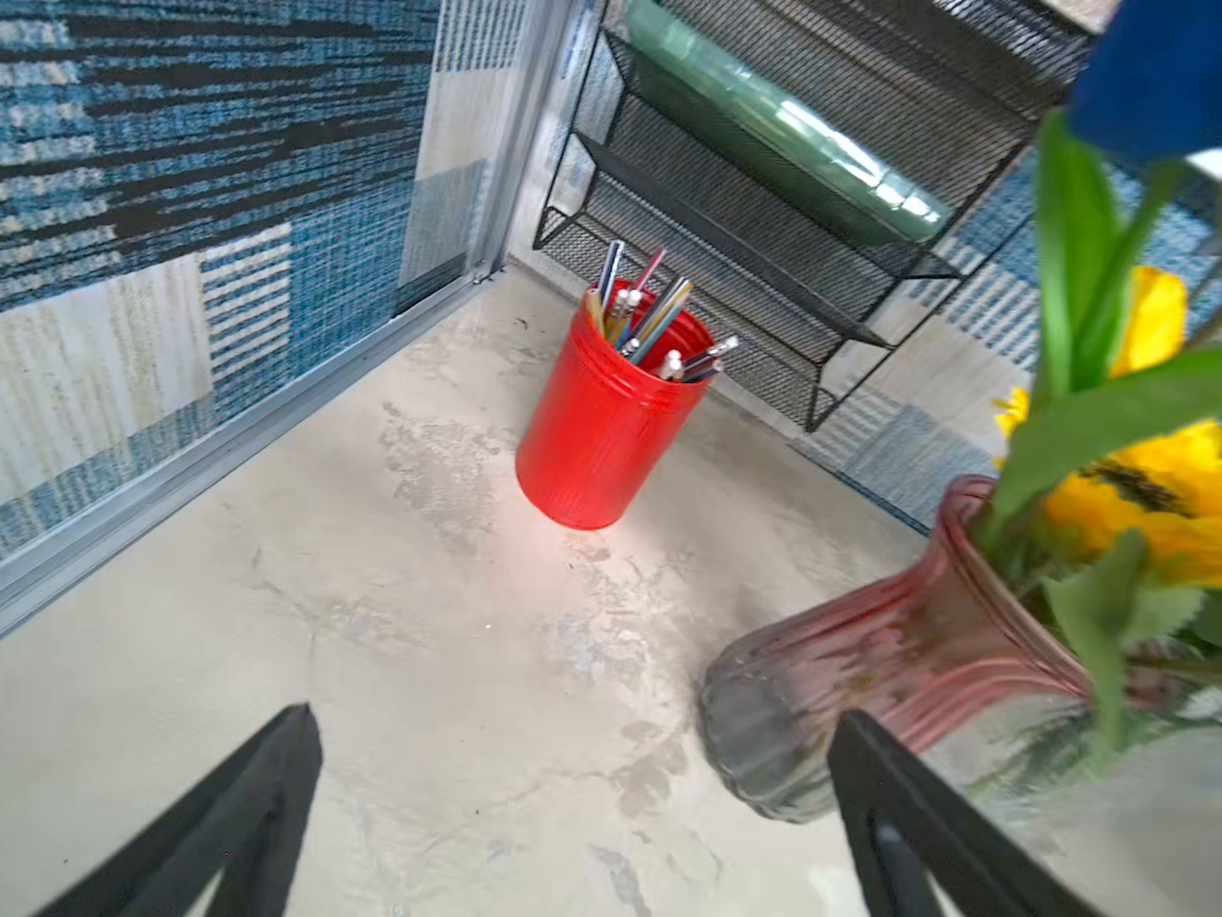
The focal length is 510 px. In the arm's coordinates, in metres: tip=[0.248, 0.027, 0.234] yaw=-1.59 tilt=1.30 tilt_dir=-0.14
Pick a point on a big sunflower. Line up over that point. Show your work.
Big sunflower: at (1171, 488)
Spot straight below the gripper: (403, 904)
Gap right in the image ≈ 0.207 m
Gap up in the image ≈ 0.088 m
Image right, in the arm's axes = (cos(yaw), sin(yaw)) = (cos(-1.59), sin(-1.59)) = (-0.019, -1.000)
Image up, in the arm's axes = (-sin(yaw), cos(yaw)) = (1.000, -0.019)
Move = gap right × image right + gap up × image up = 0.207 × (-0.019, -1.000) + 0.088 × (1.000, -0.019) = (0.084, -0.209) m
Goal = tip + move = (0.248, 0.027) + (0.084, -0.209) = (0.332, -0.182) m
Length of the move = √(0.084² + (-0.209)²) = 0.225 m
Already lined up (within 0.02 m)? 0.225 ≥ 0.02, so no
